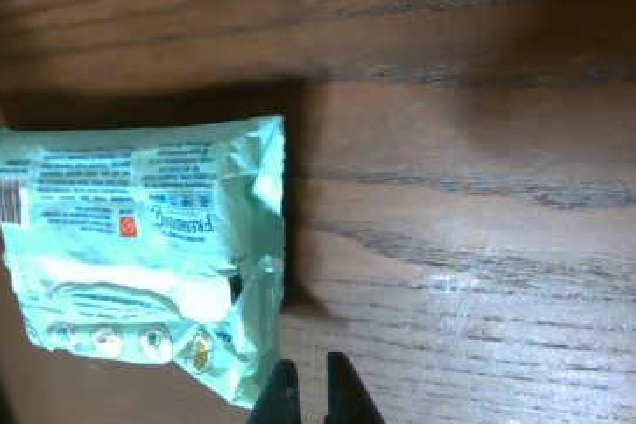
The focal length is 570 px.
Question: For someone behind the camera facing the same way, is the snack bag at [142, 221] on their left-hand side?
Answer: Yes.

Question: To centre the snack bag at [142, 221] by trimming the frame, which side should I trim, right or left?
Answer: Right.

